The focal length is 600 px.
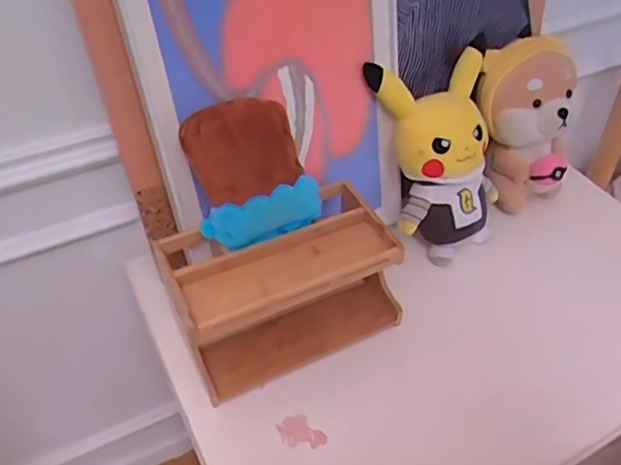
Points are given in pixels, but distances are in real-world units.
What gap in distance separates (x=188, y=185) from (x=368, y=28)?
391mm

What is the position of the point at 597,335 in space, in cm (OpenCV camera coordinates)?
(52.6, 18.9, 108.6)

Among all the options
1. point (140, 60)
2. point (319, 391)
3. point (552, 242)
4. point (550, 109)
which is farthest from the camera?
point (552, 242)

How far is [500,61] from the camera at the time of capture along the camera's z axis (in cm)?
99.1

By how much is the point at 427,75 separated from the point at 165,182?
51.2cm

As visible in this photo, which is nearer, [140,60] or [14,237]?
[140,60]

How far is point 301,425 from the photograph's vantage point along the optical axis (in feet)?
2.73

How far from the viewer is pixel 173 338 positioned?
37.33 inches

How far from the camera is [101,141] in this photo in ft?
2.99

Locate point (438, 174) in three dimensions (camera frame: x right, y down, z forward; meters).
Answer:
(0.209, -0.094, 0.971)

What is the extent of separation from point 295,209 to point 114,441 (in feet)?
2.78

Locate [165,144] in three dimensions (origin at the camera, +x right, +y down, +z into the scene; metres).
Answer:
(-0.209, -0.126, 0.875)

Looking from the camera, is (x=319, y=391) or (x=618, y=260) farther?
(x=618, y=260)

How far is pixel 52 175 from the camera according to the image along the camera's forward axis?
95.4cm

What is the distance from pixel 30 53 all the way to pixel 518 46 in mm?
732

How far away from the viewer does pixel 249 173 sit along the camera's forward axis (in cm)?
83.5

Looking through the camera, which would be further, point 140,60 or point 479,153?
point 479,153

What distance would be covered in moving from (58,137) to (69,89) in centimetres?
8.5

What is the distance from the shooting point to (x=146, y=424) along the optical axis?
55.10 inches

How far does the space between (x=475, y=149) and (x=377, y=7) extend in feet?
0.93

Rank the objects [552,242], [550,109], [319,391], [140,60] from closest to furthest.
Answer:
[140,60], [319,391], [550,109], [552,242]

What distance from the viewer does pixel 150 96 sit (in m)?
0.83

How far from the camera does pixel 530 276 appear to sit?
111.1cm
